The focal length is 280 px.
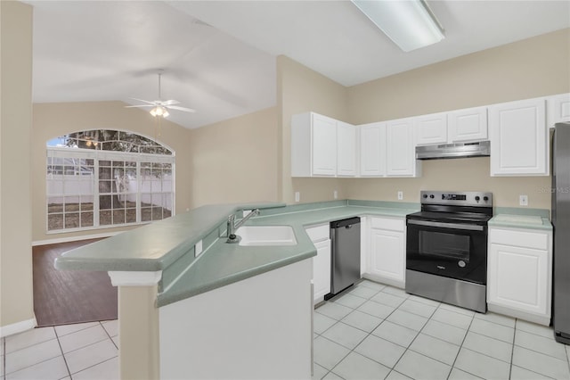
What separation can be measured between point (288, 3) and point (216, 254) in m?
2.35

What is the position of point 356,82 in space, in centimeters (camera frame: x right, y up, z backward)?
(112, 167, -432)

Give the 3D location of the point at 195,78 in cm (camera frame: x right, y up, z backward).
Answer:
(-169, 209, -524)

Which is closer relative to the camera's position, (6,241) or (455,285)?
(6,241)

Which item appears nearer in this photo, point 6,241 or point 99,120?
point 6,241

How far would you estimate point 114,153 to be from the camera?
23.6ft

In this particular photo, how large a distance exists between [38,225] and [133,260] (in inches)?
282

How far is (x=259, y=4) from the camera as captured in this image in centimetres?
256

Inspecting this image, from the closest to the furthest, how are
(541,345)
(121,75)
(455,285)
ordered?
1. (541,345)
2. (455,285)
3. (121,75)

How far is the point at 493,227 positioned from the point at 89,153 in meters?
8.06

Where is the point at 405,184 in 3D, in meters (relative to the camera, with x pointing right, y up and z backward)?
(1.67, 0.08, -3.86)

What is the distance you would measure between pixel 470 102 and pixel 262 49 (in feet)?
8.51

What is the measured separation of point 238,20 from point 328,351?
3121mm

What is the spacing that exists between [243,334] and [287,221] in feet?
5.23

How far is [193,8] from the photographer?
104 inches

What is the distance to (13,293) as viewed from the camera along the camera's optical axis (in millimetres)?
2443

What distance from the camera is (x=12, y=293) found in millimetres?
2436

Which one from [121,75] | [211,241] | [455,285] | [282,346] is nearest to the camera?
[282,346]

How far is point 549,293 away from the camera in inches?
94.4

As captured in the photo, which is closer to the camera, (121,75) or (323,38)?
(323,38)

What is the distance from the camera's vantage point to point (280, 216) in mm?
3199

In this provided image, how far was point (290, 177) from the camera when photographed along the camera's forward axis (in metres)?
3.52

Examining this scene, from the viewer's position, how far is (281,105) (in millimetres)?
3402
